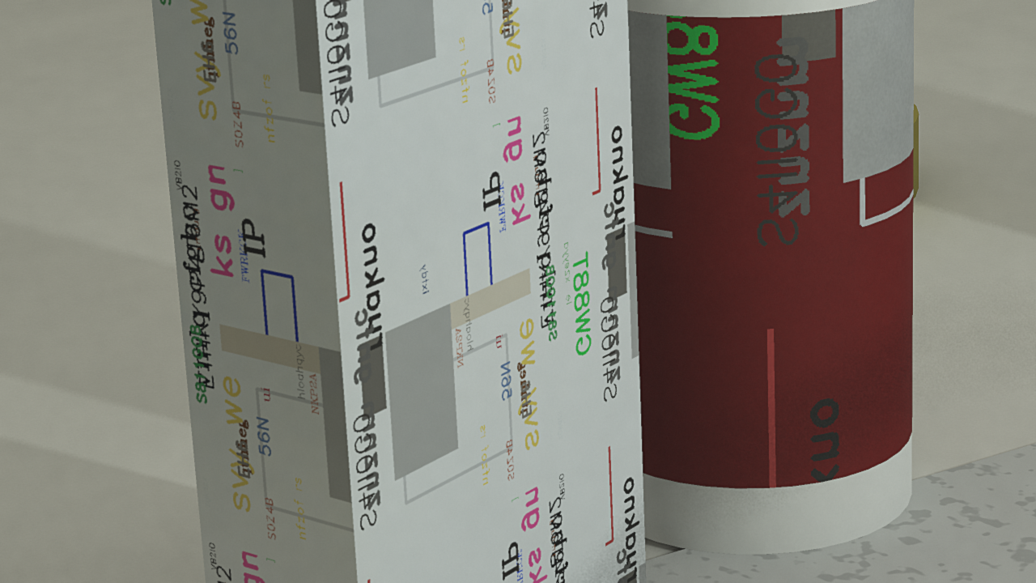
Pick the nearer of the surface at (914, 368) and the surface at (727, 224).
the surface at (727, 224)
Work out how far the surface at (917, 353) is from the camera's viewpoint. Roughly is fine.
approximately 25 inches
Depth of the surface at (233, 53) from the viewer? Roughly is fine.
approximately 16 inches
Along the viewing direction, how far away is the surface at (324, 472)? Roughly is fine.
approximately 17 inches
